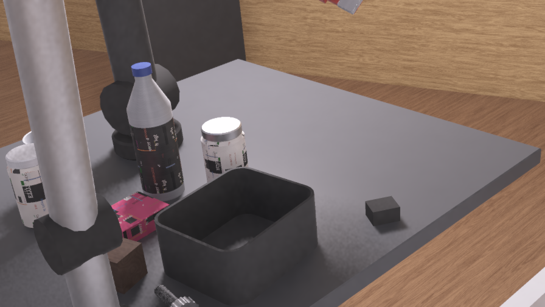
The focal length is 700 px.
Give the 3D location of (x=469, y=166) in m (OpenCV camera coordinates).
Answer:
(0.324, 0.021, 1.152)

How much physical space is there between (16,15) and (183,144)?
730 mm

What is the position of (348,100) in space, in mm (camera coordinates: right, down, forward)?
(157, -108, 1441)

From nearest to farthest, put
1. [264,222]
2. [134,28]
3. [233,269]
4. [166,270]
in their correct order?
[233,269]
[166,270]
[264,222]
[134,28]

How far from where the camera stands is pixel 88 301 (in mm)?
781

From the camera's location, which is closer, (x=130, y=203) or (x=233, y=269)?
(x=233, y=269)

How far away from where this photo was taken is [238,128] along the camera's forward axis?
42.39 inches

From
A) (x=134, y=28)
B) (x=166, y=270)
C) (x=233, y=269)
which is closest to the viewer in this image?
(x=233, y=269)

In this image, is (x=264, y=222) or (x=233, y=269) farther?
(x=264, y=222)

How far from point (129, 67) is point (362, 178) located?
448 millimetres

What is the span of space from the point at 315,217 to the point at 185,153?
15.70 inches

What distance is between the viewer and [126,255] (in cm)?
92.3

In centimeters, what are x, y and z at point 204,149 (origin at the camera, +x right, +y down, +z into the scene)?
(-10.6, -0.6, 108.8)

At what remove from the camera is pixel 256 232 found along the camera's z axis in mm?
1030

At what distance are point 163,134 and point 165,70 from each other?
240 millimetres

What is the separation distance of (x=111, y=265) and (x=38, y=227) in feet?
0.609

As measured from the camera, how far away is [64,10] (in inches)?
24.82

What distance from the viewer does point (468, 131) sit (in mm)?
1267

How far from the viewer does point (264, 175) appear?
1021 millimetres

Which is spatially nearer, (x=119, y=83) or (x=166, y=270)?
(x=166, y=270)

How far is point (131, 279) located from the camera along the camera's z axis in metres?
0.941

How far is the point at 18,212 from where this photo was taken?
115.4 cm

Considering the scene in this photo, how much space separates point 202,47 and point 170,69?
0.525 ft
